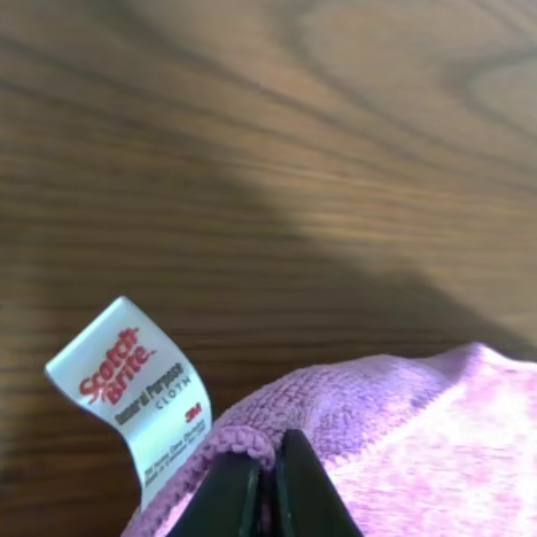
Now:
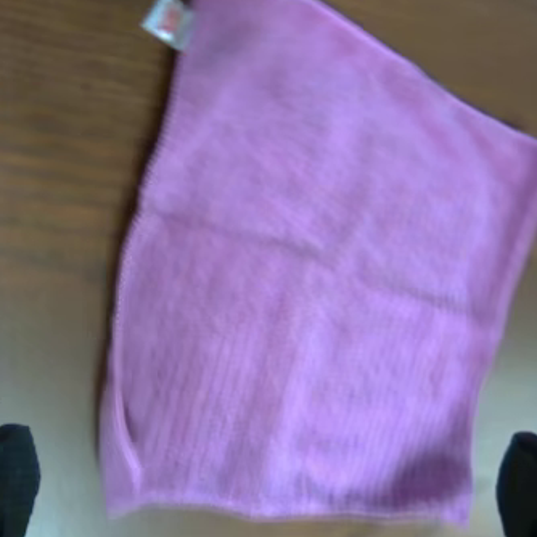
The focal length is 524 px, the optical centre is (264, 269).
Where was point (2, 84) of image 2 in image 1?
out of view
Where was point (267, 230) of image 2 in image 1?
out of view
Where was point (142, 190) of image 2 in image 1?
out of view
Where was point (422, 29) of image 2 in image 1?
[435, 249]
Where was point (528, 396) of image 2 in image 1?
out of view
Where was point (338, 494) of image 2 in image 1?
out of view
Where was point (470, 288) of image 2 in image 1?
out of view
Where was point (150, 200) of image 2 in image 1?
out of view
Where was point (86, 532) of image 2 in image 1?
out of view
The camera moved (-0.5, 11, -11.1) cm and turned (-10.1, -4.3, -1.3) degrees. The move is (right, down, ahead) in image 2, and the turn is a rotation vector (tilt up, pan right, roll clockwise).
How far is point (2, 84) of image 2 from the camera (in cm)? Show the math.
Same point in image 1: out of view, so can't triangulate
Depth ≈ 23.5 cm
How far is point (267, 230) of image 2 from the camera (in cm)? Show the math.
Same point in image 1: out of view, so can't triangulate
Depth ≈ 30.2 cm
